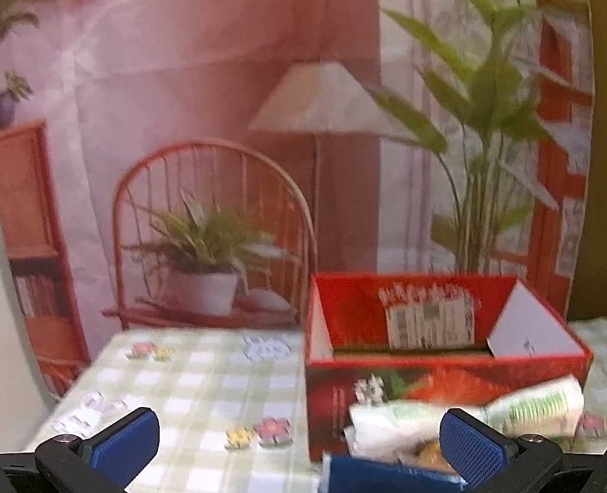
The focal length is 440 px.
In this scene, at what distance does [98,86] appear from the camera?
0.770m

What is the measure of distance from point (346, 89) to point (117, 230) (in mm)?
515

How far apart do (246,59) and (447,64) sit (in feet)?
1.137

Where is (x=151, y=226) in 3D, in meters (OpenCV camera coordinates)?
(-0.294, -0.045, 0.814)

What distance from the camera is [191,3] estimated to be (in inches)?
28.10

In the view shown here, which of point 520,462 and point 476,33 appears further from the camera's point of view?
point 476,33

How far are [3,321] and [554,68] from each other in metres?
1.394

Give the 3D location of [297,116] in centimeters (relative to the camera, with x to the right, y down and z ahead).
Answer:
(-0.9, -22.7, 73.4)

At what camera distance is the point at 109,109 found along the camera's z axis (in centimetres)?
77.7

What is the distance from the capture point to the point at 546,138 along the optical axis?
26.47 inches

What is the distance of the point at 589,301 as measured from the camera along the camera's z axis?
0.721 m

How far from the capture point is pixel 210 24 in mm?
719

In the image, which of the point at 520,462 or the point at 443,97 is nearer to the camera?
the point at 520,462

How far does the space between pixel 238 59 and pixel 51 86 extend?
421 millimetres

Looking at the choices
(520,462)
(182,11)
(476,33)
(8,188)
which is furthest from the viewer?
(8,188)

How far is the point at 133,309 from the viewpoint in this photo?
33.66 inches

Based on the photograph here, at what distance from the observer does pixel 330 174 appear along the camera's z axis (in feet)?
2.447
